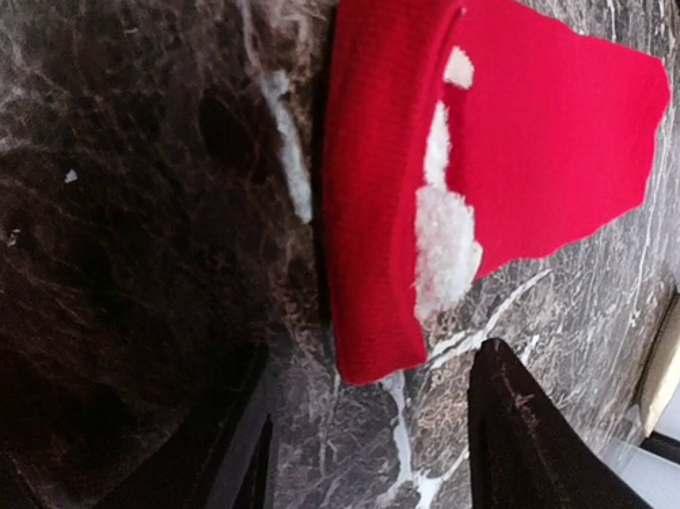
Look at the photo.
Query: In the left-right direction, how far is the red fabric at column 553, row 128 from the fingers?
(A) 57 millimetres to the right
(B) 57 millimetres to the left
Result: A
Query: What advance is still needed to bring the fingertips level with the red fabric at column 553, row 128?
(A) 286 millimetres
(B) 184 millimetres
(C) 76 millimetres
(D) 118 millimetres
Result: C
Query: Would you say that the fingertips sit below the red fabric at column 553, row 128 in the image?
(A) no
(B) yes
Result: B
